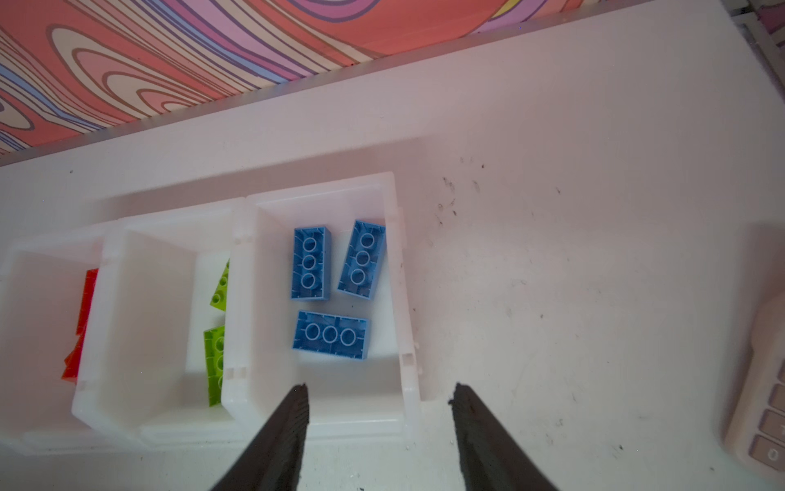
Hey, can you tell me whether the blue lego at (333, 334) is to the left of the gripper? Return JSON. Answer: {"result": true}
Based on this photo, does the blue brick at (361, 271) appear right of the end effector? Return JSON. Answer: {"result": false}
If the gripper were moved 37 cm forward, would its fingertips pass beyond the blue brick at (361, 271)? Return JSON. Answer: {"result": true}
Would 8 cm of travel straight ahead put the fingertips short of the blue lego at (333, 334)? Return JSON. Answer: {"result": true}
